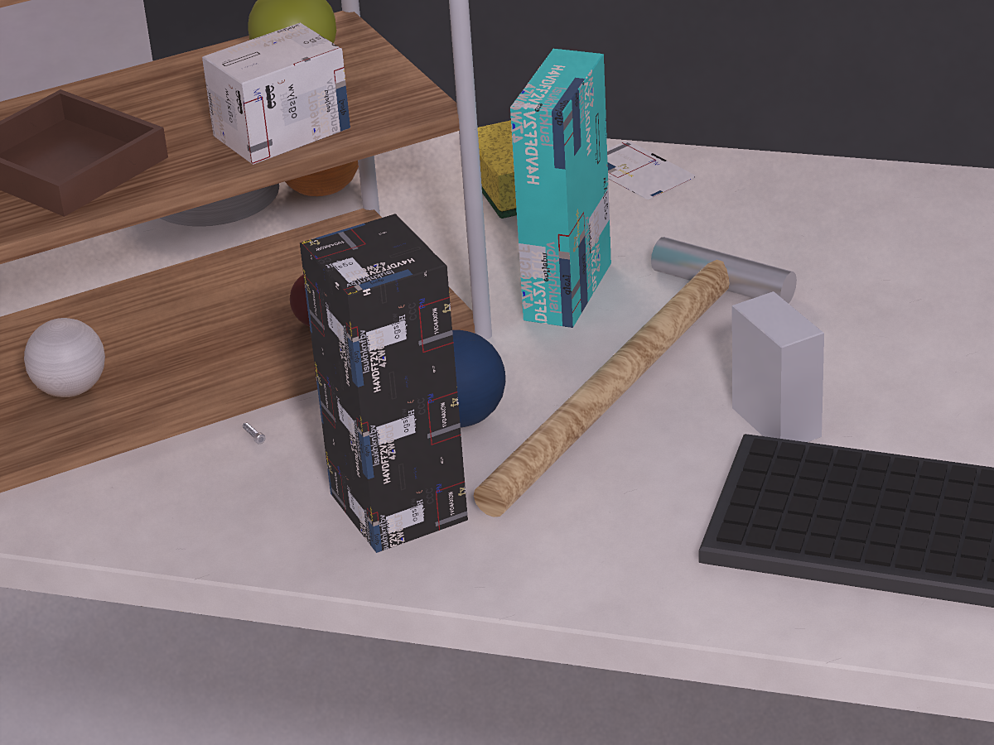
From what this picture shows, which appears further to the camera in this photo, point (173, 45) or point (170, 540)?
point (173, 45)

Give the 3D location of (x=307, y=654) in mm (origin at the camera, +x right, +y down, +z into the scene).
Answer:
(-200, 298, 2449)

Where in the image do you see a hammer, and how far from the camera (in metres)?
(632,359), 1.645 metres

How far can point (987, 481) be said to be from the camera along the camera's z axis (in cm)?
151.5

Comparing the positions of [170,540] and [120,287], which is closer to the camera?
[170,540]

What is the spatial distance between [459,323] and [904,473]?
14.41 inches

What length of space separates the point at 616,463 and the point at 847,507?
0.167 m

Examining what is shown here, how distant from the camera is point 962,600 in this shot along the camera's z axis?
143.8cm

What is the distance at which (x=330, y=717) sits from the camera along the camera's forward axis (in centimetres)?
236.7

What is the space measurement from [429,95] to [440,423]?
0.278 metres

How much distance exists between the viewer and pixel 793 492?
152.2cm

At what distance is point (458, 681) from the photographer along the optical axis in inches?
94.49

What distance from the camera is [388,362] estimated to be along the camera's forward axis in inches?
56.84

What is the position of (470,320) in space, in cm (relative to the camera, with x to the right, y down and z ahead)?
(-1.9, -3.8, 171.9)

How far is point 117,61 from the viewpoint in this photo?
3.649 meters

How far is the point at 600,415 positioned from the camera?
1.614m

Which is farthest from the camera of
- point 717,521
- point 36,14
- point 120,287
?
point 36,14

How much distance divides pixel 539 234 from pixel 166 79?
0.294 m

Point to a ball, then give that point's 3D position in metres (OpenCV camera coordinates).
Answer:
(64, 358), at (-0.304, -0.010, 1.629)
